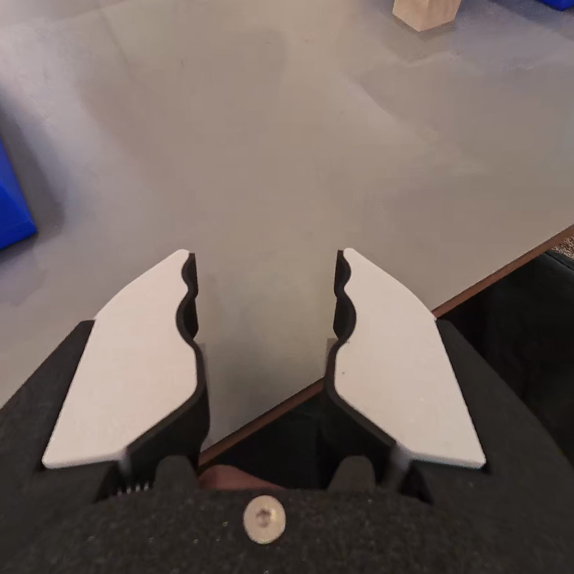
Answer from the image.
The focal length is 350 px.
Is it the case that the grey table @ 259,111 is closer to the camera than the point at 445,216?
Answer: No.
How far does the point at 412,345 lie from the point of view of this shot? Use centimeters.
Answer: 8.6 centimeters.
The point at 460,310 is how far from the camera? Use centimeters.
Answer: 38.0 centimeters.
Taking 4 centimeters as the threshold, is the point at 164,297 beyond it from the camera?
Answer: Yes.
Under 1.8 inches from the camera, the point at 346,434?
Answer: No.
